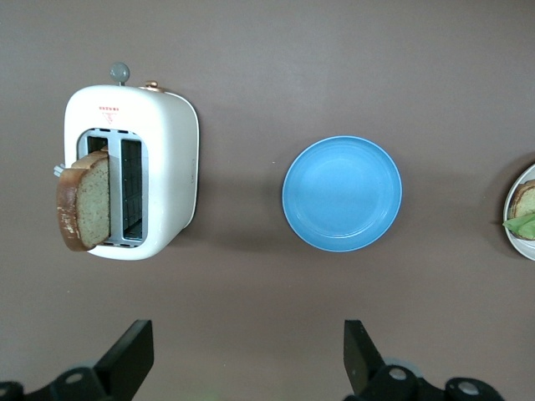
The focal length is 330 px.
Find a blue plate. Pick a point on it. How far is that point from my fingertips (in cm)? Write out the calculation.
Where the fingertips would meet: at (249, 326), depth ≈ 16.4 cm
Blue plate: at (341, 195), depth ≈ 55.7 cm
Ahead = object depth − fingertip depth = 55.7 − 16.4 = 39.3 cm
Right of the fingertips ≈ 13.3 cm
Down from the fingertips ≈ -7.8 cm
Straight-line distance = √(ahead² + right² + down²) = √(39.3² + 13.3² + (-7.8)²) = 42.2 cm
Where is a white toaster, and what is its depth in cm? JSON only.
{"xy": [172, 167], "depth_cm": 41.6}
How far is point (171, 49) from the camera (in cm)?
51.2
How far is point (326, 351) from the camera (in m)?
0.64
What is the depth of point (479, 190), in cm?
55.4
